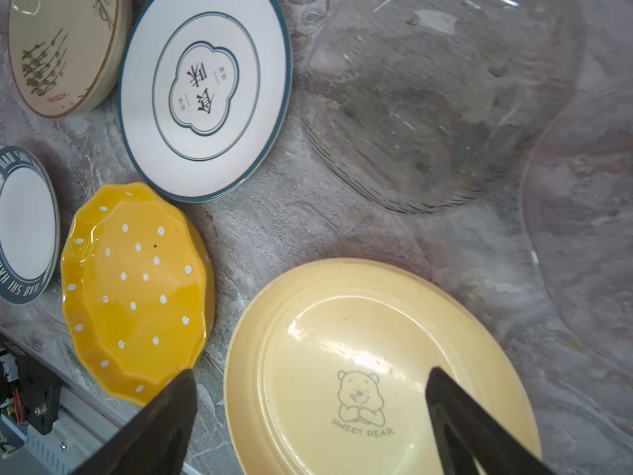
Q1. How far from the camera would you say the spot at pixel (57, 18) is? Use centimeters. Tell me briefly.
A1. Estimated at 28.9 cm.

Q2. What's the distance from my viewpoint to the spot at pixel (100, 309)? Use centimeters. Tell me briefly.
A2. It's roughly 28.4 cm from the lens.

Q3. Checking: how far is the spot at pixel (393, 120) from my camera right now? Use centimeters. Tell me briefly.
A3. Approximately 18.6 cm.

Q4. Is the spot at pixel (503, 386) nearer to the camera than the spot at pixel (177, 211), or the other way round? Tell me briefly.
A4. That would be the spot at pixel (503, 386).

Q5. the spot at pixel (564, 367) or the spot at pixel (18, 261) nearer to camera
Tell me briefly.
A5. That would be the spot at pixel (564, 367).

